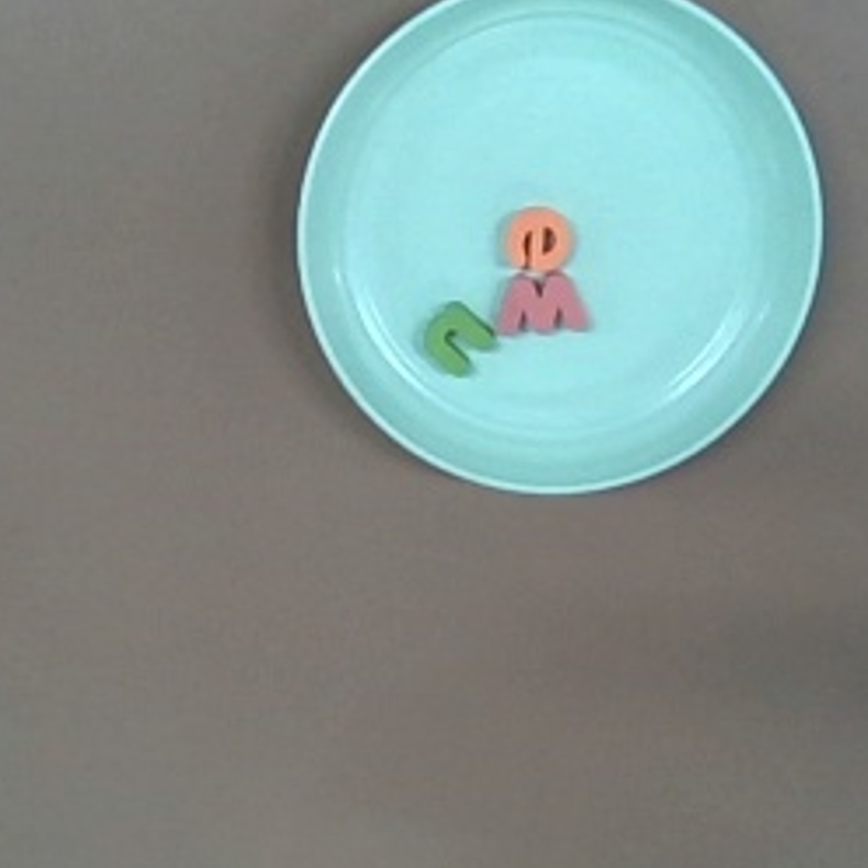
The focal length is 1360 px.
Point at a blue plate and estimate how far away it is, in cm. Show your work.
Pixel: (596, 99)
Opposite edges: (299, 232), (820, 232)
Size in pixels = 820 - 299 = 521 px
True size: about 19.8 cm
Distance = focal length * true size / size in pixels = 1360 * 19.8 / 521 = 51.7 cm
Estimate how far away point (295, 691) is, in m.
0.60
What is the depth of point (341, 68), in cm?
52.4
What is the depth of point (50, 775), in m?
0.61
